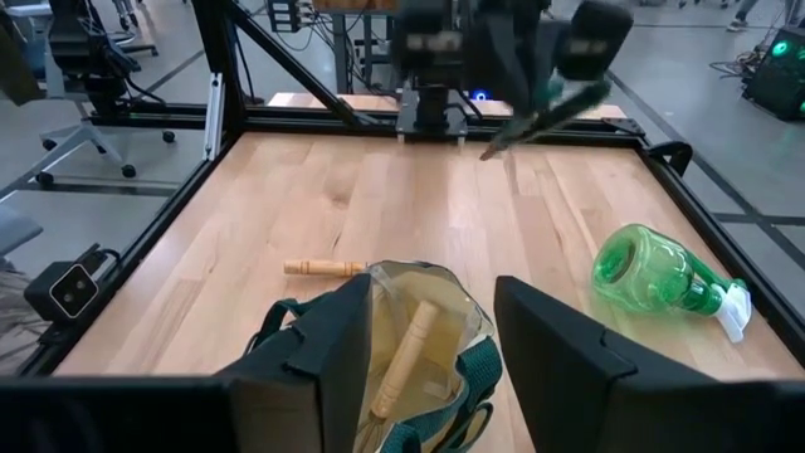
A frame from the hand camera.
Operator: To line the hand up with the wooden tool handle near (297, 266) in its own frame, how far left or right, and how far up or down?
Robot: Left by 0.129 m and down by 0.147 m.
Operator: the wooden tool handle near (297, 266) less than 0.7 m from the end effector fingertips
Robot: Yes.
